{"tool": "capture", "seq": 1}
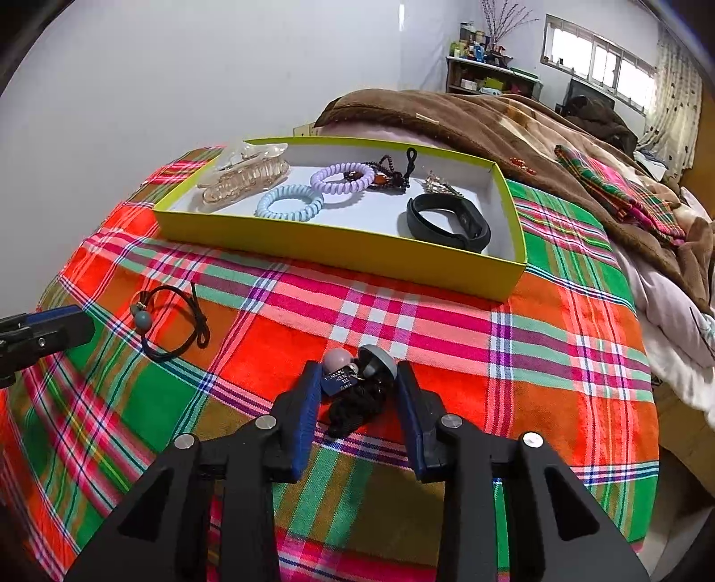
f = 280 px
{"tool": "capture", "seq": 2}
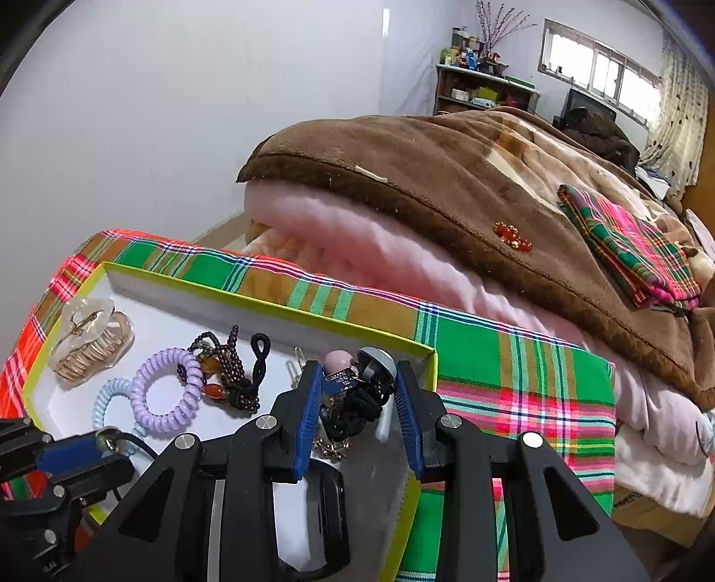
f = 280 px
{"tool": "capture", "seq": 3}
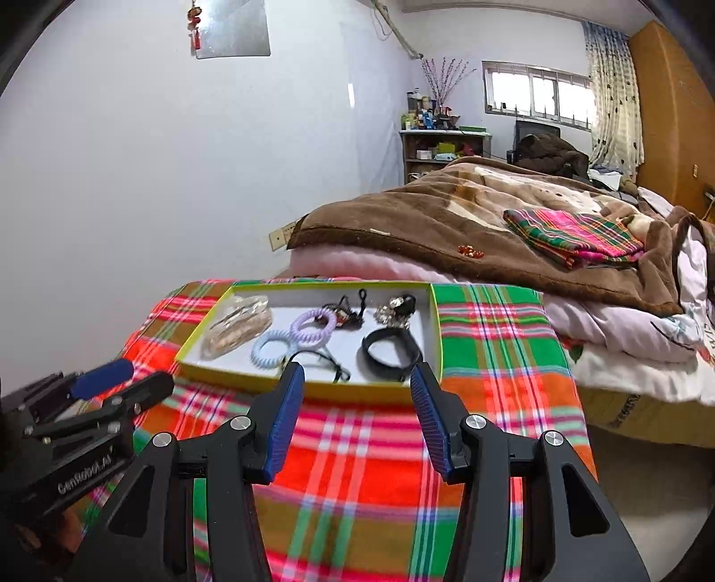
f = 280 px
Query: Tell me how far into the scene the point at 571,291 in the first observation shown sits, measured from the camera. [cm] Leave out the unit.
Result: 15.6
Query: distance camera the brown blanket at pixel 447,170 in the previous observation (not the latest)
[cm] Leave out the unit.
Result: 31.2
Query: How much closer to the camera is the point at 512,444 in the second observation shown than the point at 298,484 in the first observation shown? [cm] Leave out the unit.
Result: 2.6
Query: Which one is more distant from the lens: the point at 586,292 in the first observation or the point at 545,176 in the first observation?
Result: point at 545,176 in the first observation
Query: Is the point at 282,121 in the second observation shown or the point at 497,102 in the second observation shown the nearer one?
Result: point at 282,121 in the second observation shown
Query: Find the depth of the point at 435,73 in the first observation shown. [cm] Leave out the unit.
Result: 143.1
